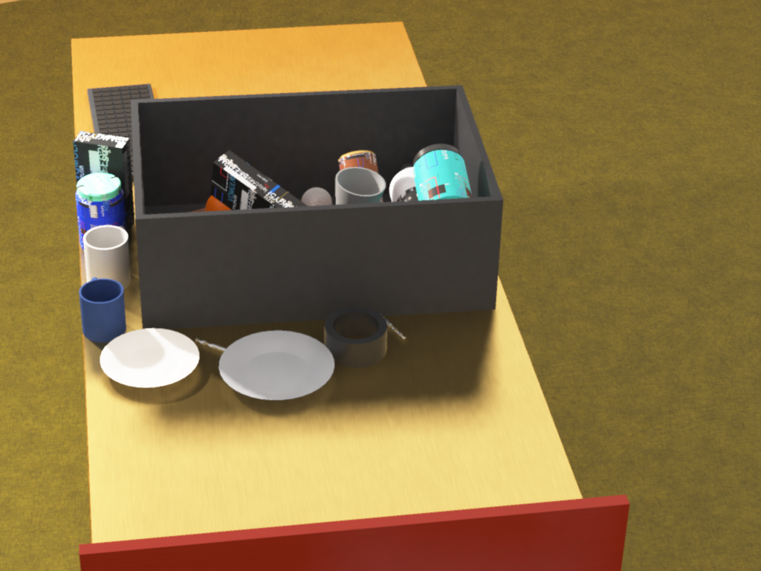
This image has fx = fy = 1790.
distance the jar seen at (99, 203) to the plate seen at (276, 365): 0.46 m.
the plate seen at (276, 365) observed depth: 2.92 m.
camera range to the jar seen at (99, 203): 3.12 m.
